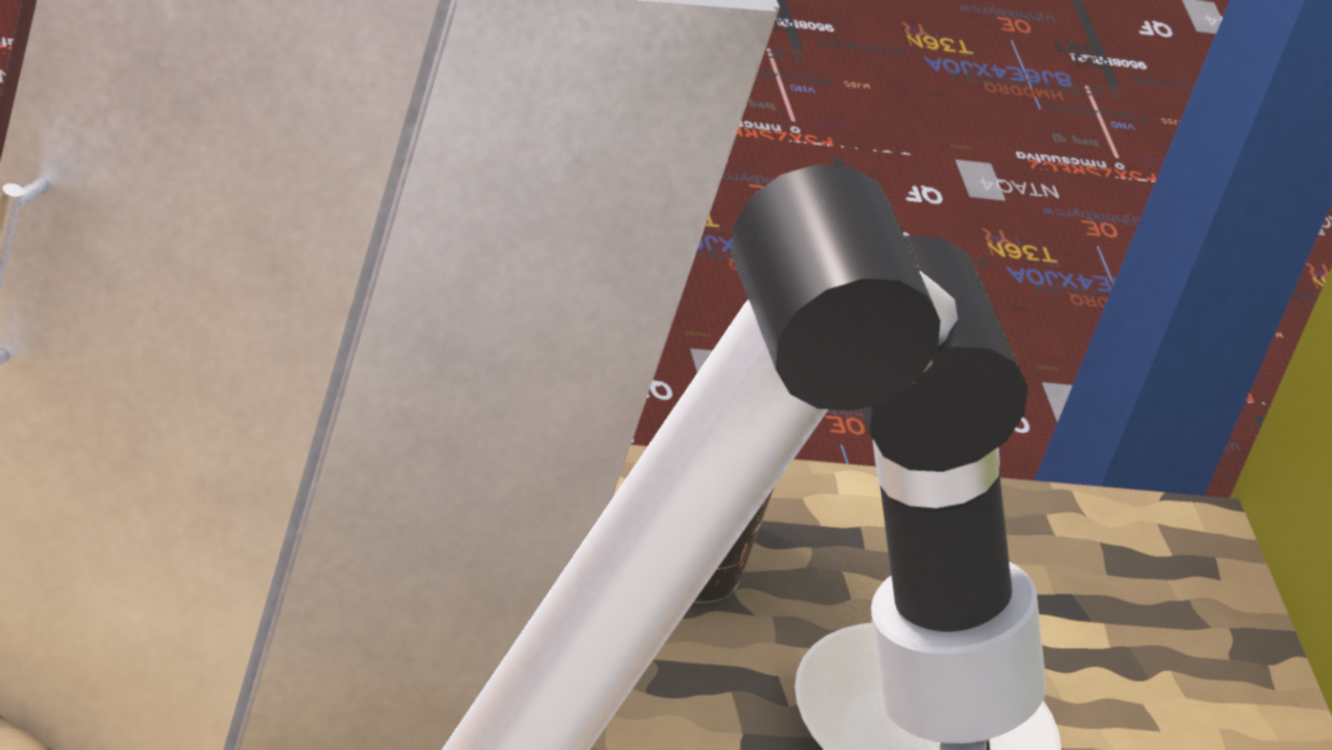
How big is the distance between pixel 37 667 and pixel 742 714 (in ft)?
1.501

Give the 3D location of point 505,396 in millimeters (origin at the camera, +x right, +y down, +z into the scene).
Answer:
(-85, 11, 2500)

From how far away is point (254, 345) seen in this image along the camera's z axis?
2.474 meters

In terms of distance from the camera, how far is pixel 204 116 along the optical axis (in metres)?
2.425

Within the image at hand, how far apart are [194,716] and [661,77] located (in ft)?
1.586

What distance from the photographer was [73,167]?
8.161 feet

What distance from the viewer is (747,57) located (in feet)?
7.851

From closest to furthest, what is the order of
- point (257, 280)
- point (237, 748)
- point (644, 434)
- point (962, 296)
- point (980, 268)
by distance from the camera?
point (962, 296) → point (257, 280) → point (237, 748) → point (644, 434) → point (980, 268)

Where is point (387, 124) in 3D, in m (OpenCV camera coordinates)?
(-0.140, -0.126, 2.364)

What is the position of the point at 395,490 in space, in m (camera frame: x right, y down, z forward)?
(-0.145, 0.062, 2.524)

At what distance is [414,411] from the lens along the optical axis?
249.1cm

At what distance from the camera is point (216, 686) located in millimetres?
2594

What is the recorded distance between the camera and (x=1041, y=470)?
423.1cm

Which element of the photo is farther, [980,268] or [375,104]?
[980,268]

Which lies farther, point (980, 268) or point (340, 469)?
point (980, 268)

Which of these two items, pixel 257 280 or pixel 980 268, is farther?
pixel 980 268

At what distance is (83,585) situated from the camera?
261.5 cm

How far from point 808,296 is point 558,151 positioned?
1.032 feet

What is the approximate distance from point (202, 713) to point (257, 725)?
3.1 centimetres

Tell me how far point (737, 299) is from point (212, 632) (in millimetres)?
2104

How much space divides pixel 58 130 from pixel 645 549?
0.457 meters

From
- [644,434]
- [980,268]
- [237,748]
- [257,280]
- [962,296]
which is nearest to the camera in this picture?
[962,296]

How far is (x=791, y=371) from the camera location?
214.3 centimetres
